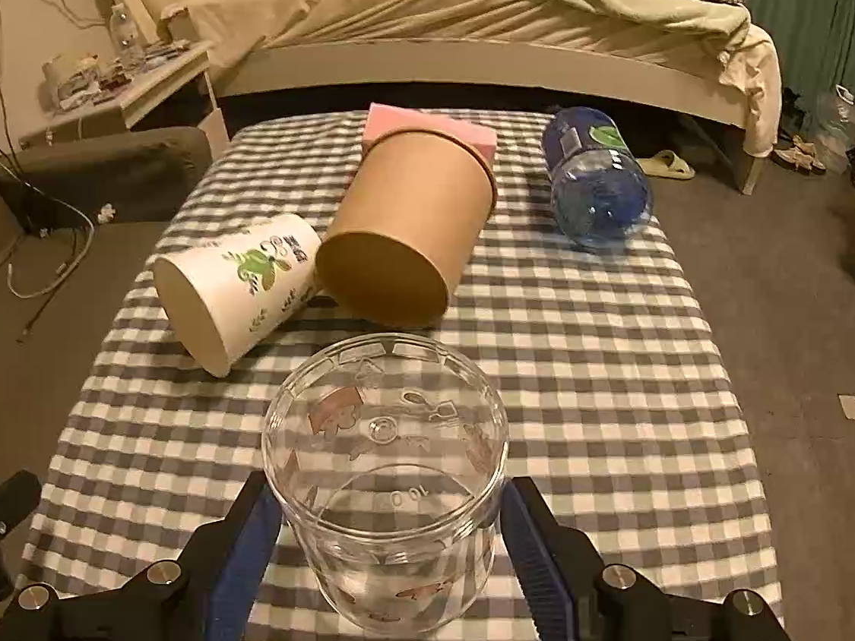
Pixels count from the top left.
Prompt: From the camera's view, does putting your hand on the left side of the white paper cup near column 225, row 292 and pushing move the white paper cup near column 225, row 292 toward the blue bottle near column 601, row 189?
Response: yes

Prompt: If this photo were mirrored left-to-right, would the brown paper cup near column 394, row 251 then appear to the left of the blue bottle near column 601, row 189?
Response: no

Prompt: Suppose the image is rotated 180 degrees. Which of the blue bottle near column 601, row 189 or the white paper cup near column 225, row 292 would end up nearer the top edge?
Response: the white paper cup

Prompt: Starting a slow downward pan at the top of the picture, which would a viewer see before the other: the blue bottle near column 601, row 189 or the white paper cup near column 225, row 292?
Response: the blue bottle

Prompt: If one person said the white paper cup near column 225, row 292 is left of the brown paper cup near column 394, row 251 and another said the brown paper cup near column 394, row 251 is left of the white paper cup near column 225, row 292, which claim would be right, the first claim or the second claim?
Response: the first claim

